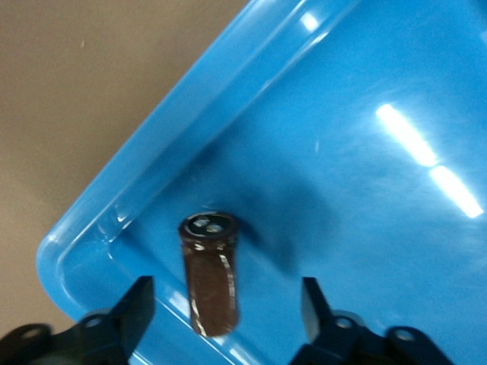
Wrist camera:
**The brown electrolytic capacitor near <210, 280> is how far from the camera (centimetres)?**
about 14.4 cm

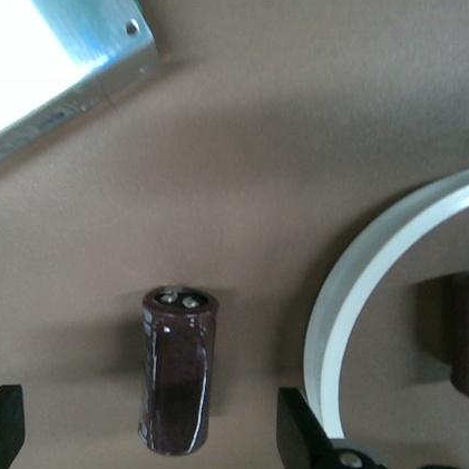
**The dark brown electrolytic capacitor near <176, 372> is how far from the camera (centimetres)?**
about 16.5 cm

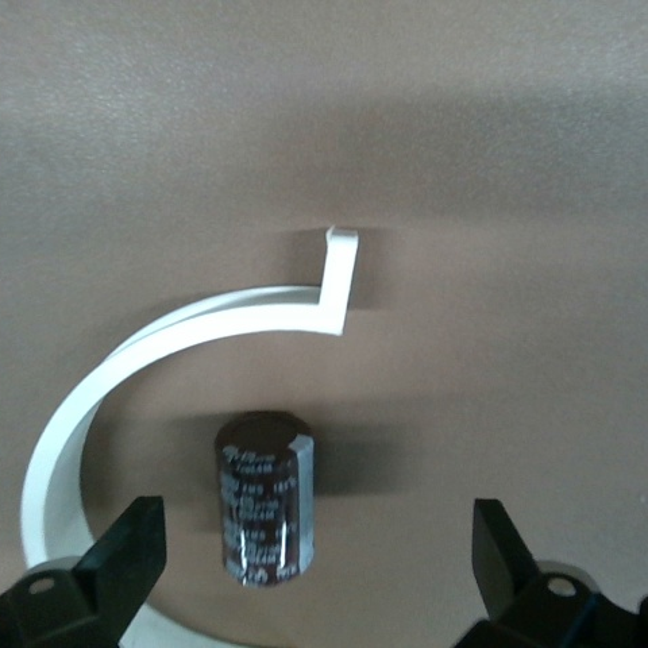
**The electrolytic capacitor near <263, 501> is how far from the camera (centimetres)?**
about 15.1 cm

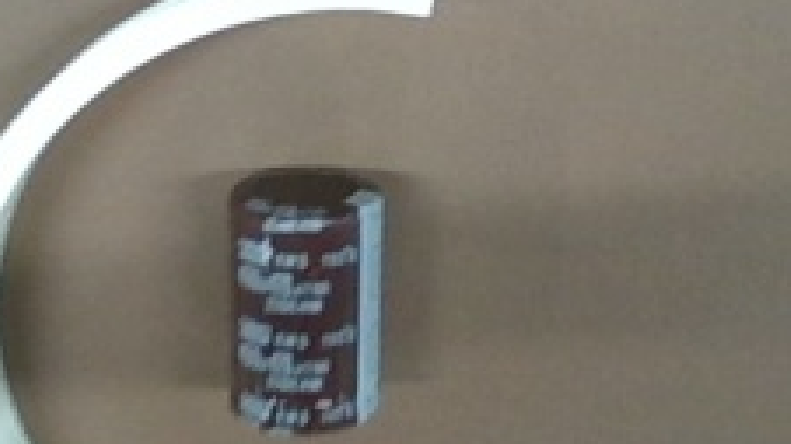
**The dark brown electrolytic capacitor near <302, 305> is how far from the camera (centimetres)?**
about 25.7 cm

